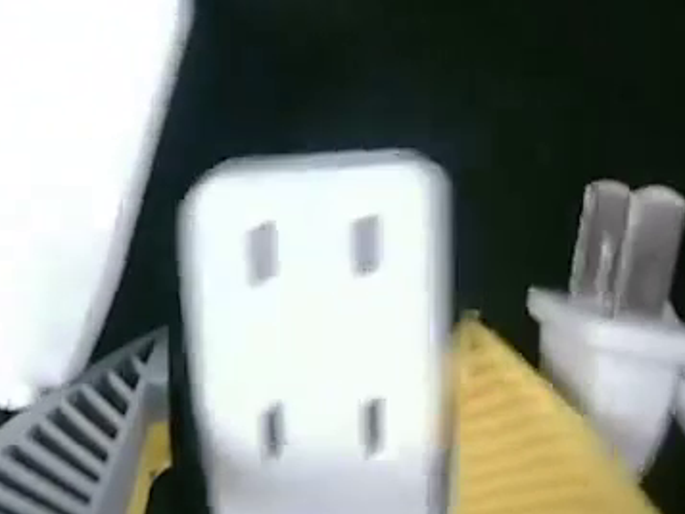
The range from the camera to the surface at column 488, row 102 is 11.6 centimeters.
Out of the surface at column 505, row 183 and the surface at column 12, row 484, closest to the camera is the surface at column 12, row 484.
Looking at the surface at column 446, row 106 and the surface at column 144, row 142, the one further back is the surface at column 446, row 106.
The white outlet socket at column 313, row 348 has a depth from the camera of 10.3 centimeters.
From the viewpoint of this photo, the surface at column 152, row 369 is 11.1 centimeters away.
